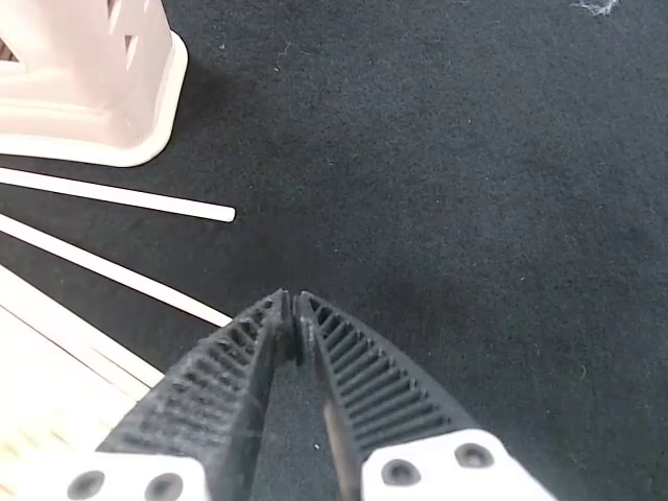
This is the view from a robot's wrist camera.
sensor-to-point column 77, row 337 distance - 17.8 cm
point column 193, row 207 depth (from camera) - 19.7 cm
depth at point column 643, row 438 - 17.2 cm
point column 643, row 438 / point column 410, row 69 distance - 18.0 cm
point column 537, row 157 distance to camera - 21.2 cm
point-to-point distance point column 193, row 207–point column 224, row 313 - 4.7 cm
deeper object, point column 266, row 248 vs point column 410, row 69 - Point column 410, row 69
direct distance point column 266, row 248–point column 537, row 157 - 12.6 cm
